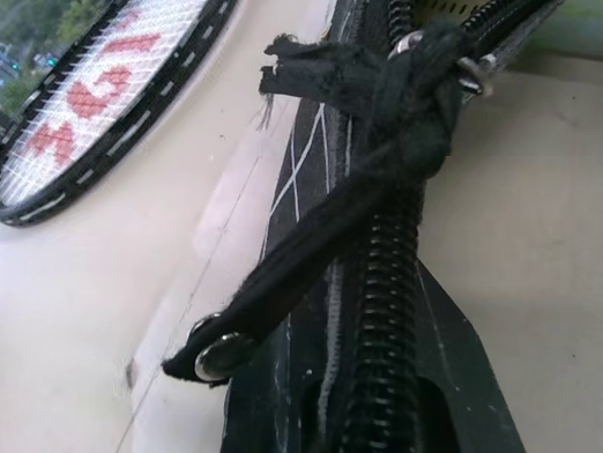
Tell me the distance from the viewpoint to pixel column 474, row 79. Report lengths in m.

0.063 m

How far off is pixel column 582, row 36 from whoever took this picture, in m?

0.147 m

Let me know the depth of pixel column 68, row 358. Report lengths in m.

0.217 m

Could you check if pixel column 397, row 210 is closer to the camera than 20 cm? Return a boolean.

True

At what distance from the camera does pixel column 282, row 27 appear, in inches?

10.7 in

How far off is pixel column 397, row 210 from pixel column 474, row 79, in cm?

2.1 cm

